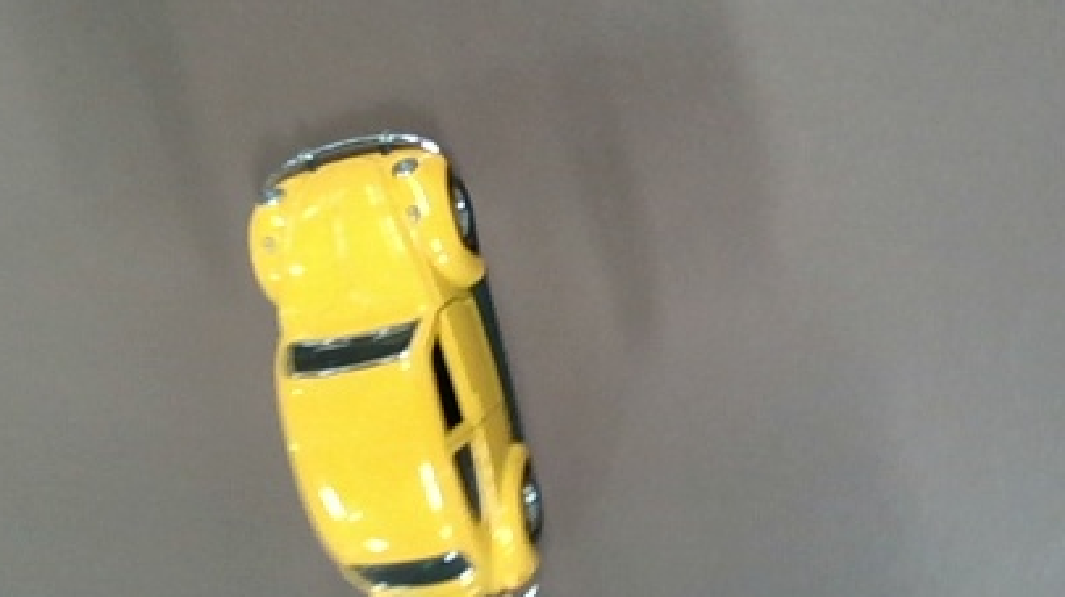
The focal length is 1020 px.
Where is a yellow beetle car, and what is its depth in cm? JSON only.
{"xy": [398, 411], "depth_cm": 20.4}
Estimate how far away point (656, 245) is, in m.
0.22
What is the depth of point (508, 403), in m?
0.23
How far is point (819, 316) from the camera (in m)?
0.22
